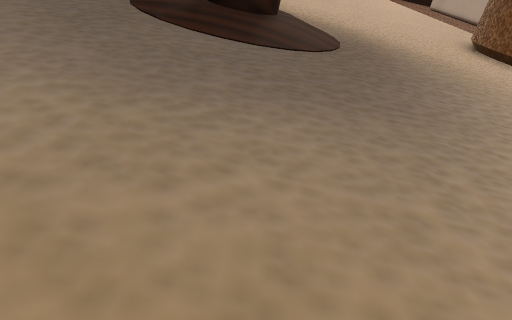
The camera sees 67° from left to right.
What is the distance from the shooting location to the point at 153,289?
0.124m

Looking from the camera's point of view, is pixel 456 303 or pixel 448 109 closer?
pixel 456 303

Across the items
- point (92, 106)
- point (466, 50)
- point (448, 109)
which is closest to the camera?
point (92, 106)

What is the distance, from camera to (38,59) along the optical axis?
11.01 inches

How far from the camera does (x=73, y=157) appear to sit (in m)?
0.180

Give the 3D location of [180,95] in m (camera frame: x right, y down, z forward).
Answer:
(-0.055, -0.047, 0.277)

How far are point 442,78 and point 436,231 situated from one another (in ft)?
1.419

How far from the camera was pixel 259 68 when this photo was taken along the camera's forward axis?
38.8 centimetres

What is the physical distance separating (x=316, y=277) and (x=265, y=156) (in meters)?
0.092

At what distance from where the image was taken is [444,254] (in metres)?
0.175

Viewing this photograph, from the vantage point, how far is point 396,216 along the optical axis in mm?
195

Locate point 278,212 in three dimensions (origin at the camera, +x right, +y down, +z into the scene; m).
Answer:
(0.010, 0.024, 0.176)

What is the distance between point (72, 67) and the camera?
0.280 metres

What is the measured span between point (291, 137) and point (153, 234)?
5.19 inches

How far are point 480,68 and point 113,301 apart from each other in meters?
0.797

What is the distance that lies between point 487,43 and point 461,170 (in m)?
0.814

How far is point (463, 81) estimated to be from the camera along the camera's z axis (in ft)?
1.863

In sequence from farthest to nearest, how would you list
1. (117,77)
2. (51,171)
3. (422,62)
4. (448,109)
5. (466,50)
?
(466,50) > (422,62) > (448,109) > (117,77) > (51,171)

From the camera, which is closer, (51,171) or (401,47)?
(51,171)

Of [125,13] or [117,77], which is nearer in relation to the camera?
[117,77]

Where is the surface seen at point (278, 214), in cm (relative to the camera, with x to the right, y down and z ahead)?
(1.0, 2.5, 17.5)

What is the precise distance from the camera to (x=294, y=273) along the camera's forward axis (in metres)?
0.144

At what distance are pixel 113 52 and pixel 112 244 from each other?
0.793 feet
